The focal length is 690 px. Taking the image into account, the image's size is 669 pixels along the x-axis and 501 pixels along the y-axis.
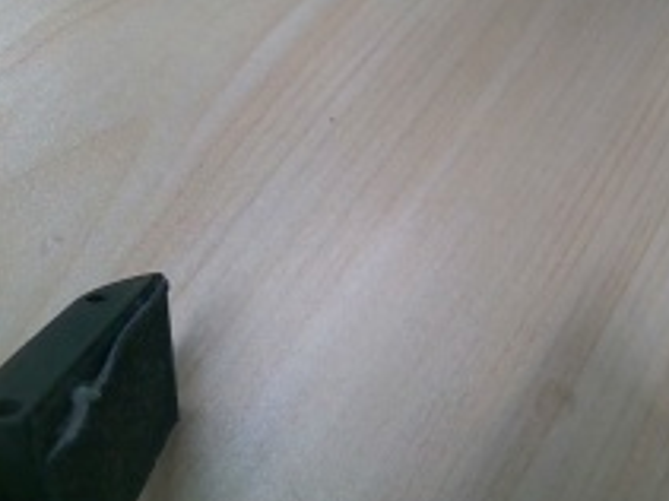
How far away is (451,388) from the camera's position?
0.351ft

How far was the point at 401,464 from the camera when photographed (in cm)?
10.1

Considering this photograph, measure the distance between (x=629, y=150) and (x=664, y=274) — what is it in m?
0.03

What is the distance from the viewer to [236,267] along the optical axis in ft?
0.38

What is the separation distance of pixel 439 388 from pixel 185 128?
0.07m

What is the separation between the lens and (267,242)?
119mm

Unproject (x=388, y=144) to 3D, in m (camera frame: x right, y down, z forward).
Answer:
(0.010, -0.020, 0.129)

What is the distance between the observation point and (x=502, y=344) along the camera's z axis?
110 millimetres

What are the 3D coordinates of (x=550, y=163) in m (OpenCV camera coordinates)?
(0.040, -0.016, 0.127)

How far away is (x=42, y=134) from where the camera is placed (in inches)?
5.11

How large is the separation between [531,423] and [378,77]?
0.236 ft

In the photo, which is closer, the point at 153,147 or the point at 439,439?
the point at 439,439

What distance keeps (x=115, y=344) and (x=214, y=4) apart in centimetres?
9.1

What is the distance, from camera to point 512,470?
0.10m

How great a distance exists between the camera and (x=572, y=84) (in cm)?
13.6

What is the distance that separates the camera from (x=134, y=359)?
0.08 meters

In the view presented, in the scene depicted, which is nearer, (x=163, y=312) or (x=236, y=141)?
(x=163, y=312)

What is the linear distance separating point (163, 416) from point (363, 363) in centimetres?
3.1

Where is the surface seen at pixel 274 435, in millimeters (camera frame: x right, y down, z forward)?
(-9, 28, 104)

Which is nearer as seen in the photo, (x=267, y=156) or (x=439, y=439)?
(x=439, y=439)
